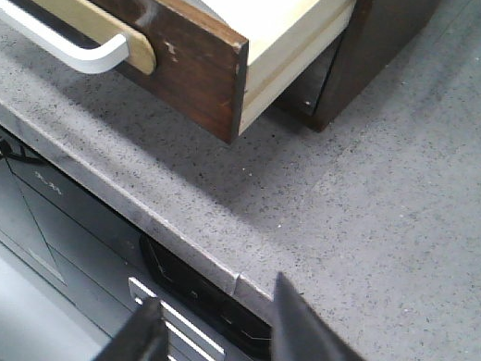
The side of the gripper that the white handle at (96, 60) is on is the left.
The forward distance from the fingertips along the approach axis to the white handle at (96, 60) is 17.9 centimetres.
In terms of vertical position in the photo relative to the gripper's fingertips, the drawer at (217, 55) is further up.
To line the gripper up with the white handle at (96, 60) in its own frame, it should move 7.2 centimetres to the left and 5.4 centimetres up.
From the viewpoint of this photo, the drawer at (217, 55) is 23.7 centimetres away.
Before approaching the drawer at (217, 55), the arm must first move 0.2 centimetres to the left and 5.9 centimetres up.
